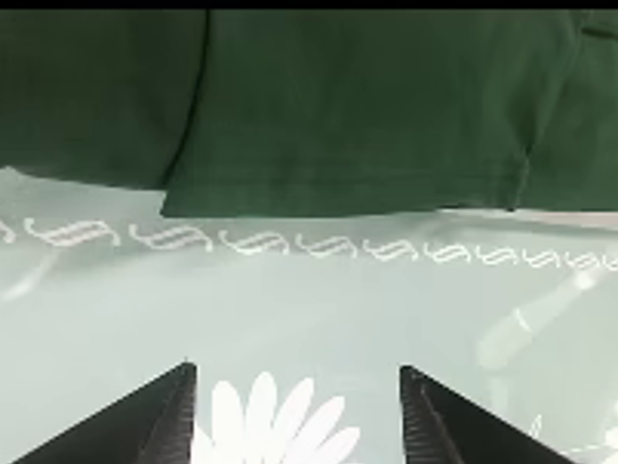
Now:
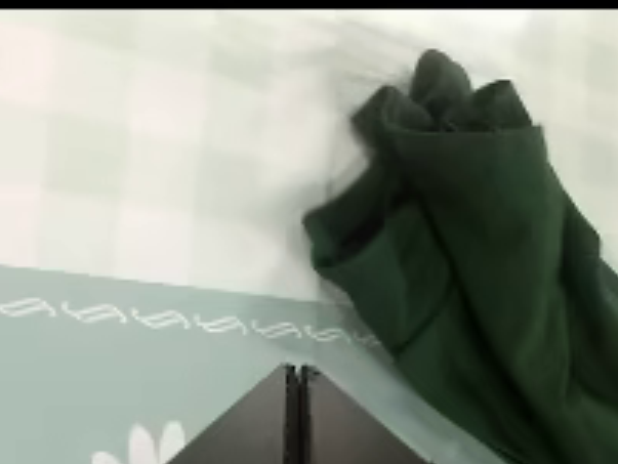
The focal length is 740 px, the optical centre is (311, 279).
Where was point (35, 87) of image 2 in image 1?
out of view
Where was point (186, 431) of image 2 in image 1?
[276, 381]
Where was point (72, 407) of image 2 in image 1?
[142, 362]
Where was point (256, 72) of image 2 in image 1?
out of view
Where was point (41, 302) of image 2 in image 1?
[103, 225]
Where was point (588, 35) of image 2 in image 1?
out of view
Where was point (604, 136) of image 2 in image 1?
out of view
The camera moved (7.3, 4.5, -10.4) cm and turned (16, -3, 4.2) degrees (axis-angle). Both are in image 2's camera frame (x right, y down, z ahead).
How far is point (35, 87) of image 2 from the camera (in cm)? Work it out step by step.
Same point in image 1: out of view, so can't triangulate
Estimated depth ≈ 35.6 cm
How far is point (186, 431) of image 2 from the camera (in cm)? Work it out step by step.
Same point in image 1: (276, 381)
Lens distortion: small
With the camera's turn undone = (276, 381) rotated by (-16, 3, -4.2) degrees = (330, 607)
Disparity in y = 607 - 431 = 176 px
Pixels from centre = 607 - 279 = 328 px
Depth = (focal length * move down - pixels from centre * move ahead) / disparity = (740 * 4.5 - 328 * (-10.4)) / 176 = (3330 - (-3411.2)) / 176 = 6741.2 / 176 = 38.3 cm
